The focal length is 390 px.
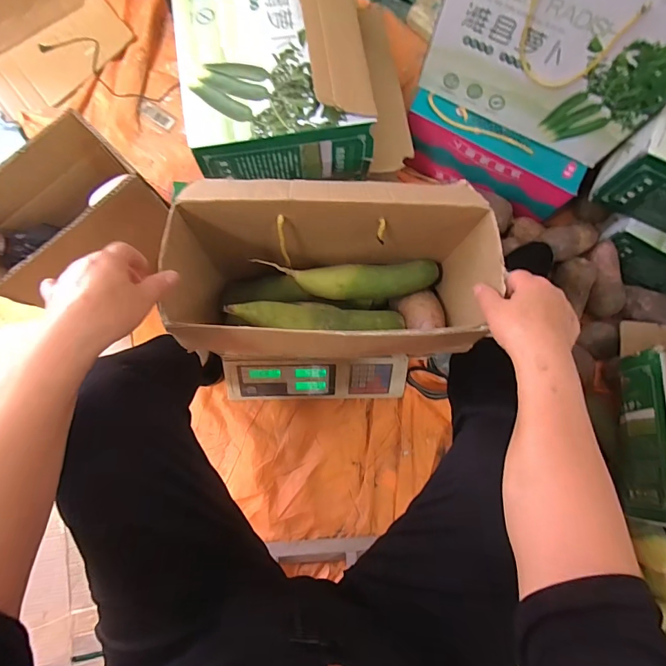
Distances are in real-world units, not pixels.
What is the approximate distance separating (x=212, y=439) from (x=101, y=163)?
521 millimetres

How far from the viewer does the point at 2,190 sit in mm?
572

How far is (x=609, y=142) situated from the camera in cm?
68.7

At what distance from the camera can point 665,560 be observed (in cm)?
67.0

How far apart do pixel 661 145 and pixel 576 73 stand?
0.166m

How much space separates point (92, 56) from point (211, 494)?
0.993 metres

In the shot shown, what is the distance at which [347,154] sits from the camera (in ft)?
2.011

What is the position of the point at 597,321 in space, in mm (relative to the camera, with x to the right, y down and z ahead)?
(522, -20, 795)

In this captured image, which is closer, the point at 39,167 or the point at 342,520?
the point at 39,167

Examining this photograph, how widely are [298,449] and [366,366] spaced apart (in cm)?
20.4

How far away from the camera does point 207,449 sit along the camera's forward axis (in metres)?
0.725

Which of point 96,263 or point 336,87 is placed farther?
point 336,87

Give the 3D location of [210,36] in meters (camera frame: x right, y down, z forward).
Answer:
(-0.181, -0.432, 0.583)

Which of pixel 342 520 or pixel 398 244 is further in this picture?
pixel 342 520

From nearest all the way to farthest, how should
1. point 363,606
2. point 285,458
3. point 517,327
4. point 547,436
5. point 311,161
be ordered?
point 547,436, point 517,327, point 363,606, point 311,161, point 285,458

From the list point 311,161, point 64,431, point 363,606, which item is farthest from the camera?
point 311,161

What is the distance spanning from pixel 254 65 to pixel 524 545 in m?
0.672

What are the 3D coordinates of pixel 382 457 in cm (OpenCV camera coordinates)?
(9.4, 24.2, 74.3)

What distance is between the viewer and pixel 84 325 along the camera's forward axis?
0.277 m

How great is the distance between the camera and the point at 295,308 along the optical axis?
0.536 m

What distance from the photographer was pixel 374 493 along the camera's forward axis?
72.6cm

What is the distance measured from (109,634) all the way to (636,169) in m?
0.930

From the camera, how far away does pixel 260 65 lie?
573 mm
